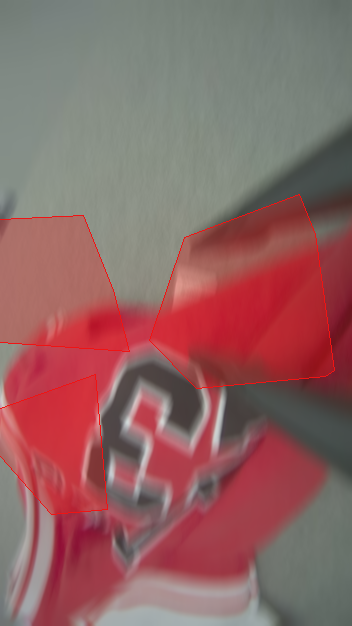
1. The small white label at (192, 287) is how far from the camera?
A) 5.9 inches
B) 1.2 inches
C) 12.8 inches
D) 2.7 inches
A) 5.9 inches
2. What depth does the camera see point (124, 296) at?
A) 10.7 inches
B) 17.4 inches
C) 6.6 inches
C) 6.6 inches
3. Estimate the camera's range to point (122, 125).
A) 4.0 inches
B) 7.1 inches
B) 7.1 inches
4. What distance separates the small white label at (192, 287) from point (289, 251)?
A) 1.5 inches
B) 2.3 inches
B) 2.3 inches
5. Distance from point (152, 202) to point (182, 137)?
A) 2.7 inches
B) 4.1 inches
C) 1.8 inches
C) 1.8 inches
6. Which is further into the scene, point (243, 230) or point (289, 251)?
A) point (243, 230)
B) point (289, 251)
B) point (289, 251)
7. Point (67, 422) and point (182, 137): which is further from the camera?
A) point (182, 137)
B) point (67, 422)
A) point (182, 137)
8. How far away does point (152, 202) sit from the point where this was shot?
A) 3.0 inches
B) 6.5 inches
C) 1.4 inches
B) 6.5 inches
